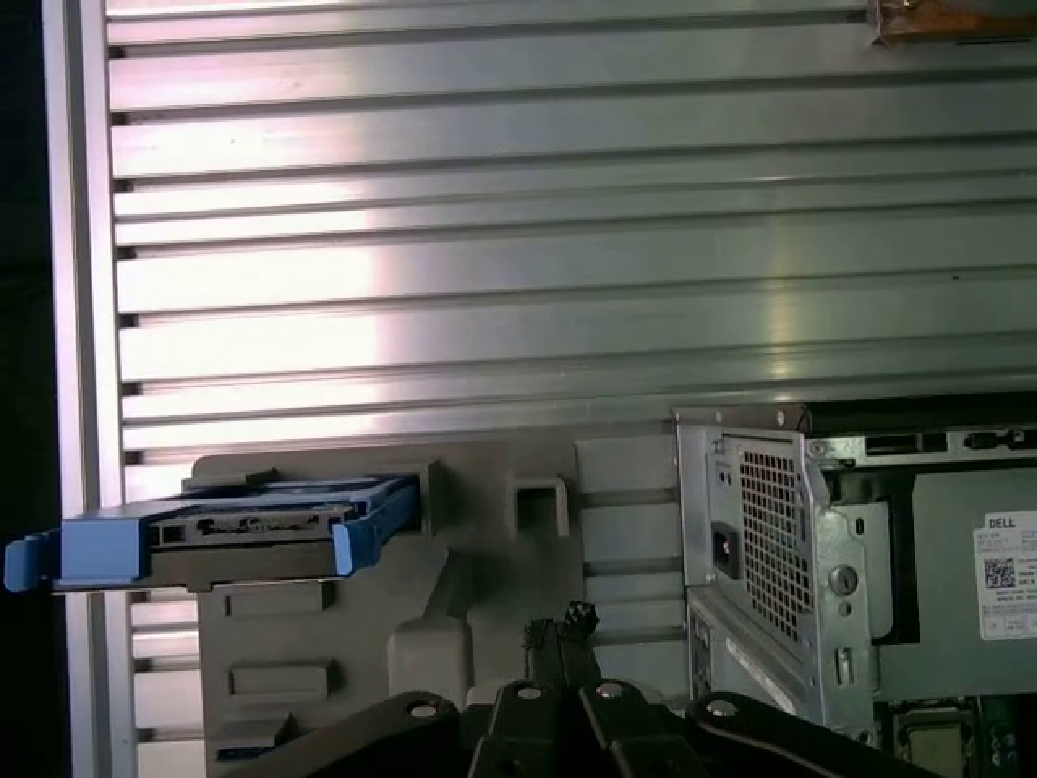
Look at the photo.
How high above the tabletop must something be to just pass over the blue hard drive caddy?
Around 17 centimeters
